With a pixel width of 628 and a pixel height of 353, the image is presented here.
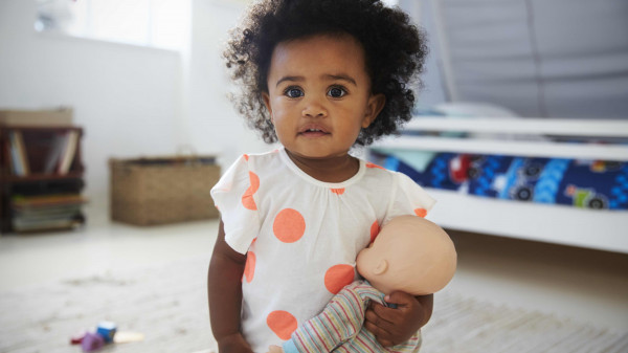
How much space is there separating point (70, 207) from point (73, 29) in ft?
3.65

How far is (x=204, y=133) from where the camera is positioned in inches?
139

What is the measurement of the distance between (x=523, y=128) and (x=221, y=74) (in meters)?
2.21

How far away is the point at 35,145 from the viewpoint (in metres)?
2.66

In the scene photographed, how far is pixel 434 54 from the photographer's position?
9.37 feet

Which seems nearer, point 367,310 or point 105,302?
point 367,310

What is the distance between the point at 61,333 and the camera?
4.31 feet

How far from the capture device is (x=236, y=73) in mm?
835

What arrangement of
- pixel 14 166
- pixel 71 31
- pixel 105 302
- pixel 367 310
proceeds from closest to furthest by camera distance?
1. pixel 367 310
2. pixel 105 302
3. pixel 14 166
4. pixel 71 31

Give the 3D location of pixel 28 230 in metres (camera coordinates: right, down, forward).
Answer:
(-1.31, 0.25, 2.49)

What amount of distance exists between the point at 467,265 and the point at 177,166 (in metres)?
1.60

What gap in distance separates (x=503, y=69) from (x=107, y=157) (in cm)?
228

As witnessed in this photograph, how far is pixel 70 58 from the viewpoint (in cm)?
302

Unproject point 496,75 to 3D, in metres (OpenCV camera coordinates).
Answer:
(0.93, -0.51, 2.79)

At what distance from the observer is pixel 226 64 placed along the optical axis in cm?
84

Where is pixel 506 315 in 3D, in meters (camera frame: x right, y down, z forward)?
(0.53, 0.38, 1.49)

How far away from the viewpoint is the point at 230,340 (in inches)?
28.5

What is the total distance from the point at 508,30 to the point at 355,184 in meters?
2.16

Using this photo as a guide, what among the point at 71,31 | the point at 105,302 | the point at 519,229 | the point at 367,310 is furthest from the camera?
the point at 71,31

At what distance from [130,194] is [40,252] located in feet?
2.20

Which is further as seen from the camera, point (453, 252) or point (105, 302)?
point (105, 302)

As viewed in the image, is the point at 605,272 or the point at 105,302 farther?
the point at 605,272

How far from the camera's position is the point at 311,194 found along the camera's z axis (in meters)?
0.73
